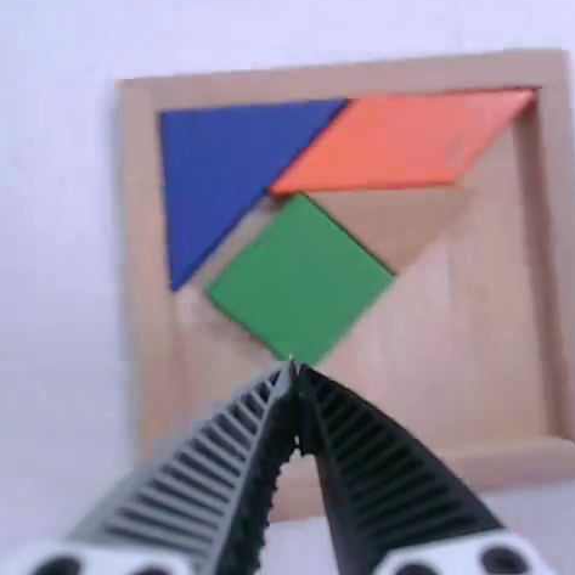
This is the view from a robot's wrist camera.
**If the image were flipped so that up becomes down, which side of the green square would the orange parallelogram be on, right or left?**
right

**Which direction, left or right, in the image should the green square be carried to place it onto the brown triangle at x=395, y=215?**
right

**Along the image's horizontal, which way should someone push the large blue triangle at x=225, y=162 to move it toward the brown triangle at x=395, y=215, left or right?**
right

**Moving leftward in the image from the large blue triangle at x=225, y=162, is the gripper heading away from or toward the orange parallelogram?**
away from

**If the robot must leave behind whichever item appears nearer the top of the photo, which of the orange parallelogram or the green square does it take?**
the green square

